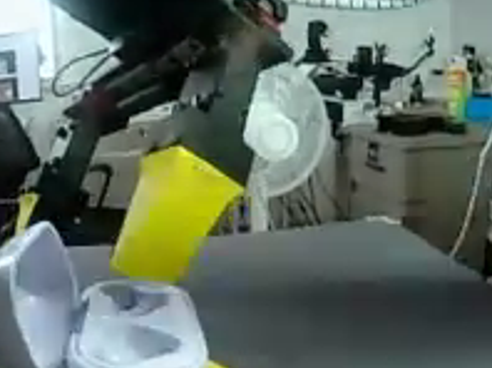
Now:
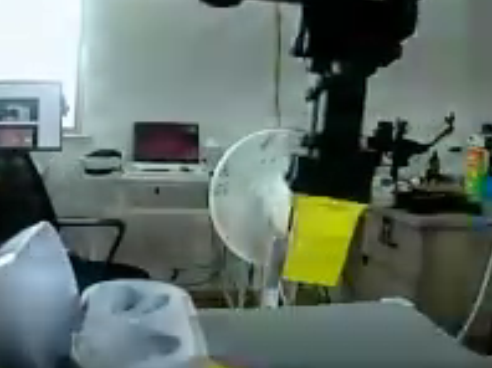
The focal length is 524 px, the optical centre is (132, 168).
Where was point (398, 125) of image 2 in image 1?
[377, 49]
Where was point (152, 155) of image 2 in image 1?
hidden
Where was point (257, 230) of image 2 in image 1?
hidden
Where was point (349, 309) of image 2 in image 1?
[337, 230]
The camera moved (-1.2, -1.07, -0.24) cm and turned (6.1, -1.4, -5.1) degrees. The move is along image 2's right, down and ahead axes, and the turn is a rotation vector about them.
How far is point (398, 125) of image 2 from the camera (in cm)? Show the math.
In image 1: (377, 49)
Lens distortion: too large to triangulate
Depth ≈ 172.7 cm
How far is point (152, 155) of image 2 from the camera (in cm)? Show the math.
In image 1: hidden, so can't triangulate
Depth ≈ 266.6 cm
